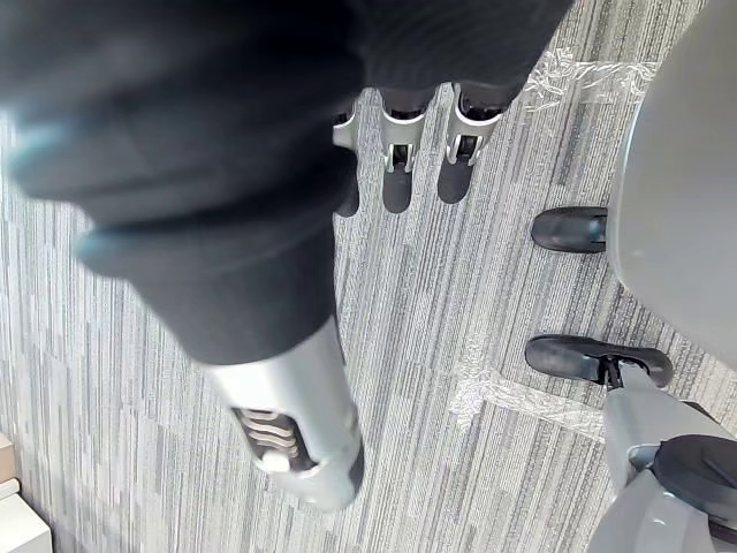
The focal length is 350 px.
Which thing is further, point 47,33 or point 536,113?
point 536,113

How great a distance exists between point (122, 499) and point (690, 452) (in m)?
1.542

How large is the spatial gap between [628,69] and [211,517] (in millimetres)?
1323

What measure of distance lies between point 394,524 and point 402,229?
60.9 centimetres

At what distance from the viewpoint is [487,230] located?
1.954ft

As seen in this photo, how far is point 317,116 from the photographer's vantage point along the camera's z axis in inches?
1.77

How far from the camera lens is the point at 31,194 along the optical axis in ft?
0.141

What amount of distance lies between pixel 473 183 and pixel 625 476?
1.517 feet

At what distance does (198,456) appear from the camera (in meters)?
0.989

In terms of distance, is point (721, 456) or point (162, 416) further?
point (162, 416)

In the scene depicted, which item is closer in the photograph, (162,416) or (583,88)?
(583,88)

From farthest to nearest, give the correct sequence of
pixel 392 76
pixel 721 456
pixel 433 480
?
pixel 433 480, pixel 721 456, pixel 392 76

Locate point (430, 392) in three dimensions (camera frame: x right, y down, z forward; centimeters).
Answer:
(14.1, 19.7, 67.2)

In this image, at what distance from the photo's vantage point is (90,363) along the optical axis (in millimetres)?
1216

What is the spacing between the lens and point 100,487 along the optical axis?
4.154 feet

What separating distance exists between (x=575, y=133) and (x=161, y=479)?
4.460 ft

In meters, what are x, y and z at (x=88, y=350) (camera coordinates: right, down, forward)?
(-0.922, 0.212, 1.213)

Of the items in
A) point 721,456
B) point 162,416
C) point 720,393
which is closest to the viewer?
point 721,456

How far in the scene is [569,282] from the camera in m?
0.554

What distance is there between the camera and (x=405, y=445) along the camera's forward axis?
0.705 m

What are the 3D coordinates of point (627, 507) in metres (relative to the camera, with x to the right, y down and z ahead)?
(0.171, 0.138, 0.218)

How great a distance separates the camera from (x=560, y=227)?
53.2 cm

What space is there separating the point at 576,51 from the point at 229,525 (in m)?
1.266
